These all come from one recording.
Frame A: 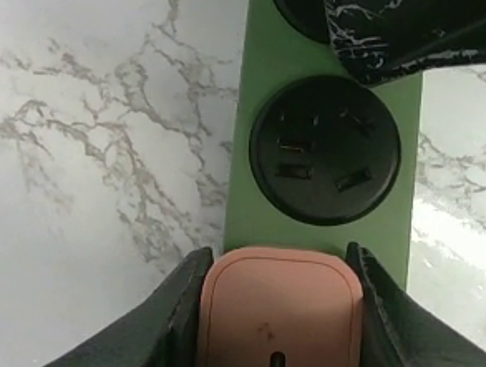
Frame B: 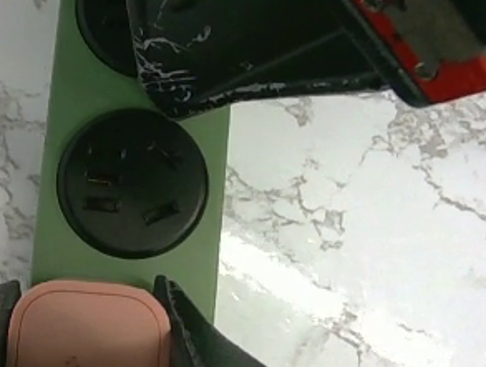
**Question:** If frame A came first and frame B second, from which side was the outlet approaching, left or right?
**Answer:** Right.

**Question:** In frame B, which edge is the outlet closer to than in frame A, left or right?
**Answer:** Left.

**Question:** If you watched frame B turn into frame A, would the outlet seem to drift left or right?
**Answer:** Right.

